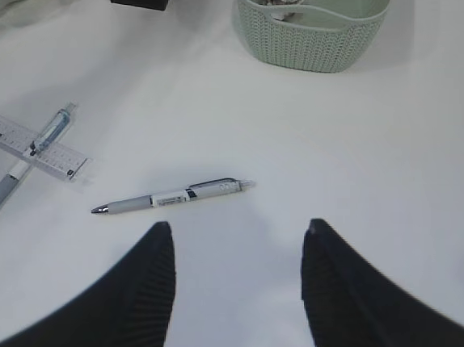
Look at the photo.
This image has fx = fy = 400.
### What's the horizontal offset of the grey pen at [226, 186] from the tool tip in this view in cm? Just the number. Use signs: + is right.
-0.5

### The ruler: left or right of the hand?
left

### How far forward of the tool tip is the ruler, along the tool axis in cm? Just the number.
25.7

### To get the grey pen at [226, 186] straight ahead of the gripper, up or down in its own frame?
down

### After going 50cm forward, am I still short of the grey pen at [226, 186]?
No.

